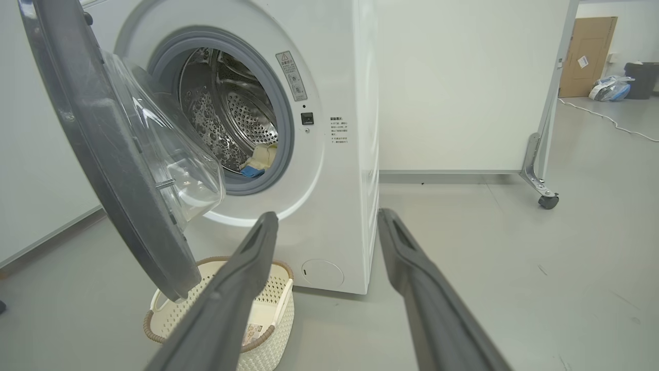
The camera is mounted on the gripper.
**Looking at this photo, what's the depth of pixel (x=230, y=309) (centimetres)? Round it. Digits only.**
7

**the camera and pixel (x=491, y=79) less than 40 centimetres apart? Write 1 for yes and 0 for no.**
0

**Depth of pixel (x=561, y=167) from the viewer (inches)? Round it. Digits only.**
46

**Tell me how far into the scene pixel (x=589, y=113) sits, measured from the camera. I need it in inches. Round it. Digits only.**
73

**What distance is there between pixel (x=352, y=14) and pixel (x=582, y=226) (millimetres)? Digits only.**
995

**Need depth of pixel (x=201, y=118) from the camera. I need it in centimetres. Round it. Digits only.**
76

